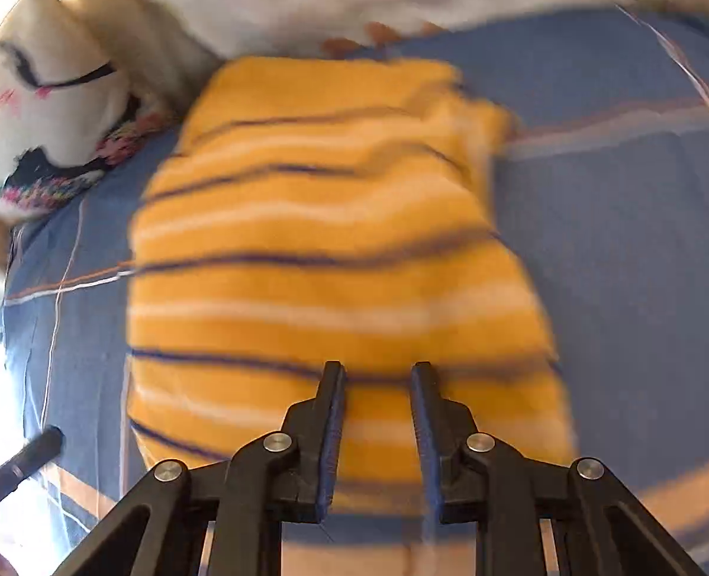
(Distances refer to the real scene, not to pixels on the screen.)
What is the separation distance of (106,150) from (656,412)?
518mm

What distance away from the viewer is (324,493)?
0.225 ft

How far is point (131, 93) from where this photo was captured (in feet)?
0.976

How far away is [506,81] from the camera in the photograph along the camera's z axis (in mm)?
205

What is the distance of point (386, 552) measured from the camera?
13.6cm

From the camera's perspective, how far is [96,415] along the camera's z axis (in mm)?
239

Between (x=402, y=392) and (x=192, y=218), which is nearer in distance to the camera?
(x=402, y=392)

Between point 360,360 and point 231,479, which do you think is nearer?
point 231,479

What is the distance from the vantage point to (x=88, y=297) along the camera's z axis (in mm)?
298

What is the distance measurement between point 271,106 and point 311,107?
1.18 inches

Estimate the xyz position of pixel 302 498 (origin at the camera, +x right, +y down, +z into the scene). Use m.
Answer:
(-0.011, 0.044, 0.065)

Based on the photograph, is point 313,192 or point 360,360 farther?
point 313,192

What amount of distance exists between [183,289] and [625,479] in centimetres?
21.8

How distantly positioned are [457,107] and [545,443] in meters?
0.156

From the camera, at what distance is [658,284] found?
0.423 ft

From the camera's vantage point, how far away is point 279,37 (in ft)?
0.865

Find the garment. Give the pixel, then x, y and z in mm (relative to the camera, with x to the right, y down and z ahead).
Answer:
(323, 247), at (-12, -15, 138)

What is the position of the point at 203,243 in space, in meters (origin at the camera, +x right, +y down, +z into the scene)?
(-0.070, -0.020, 0.156)
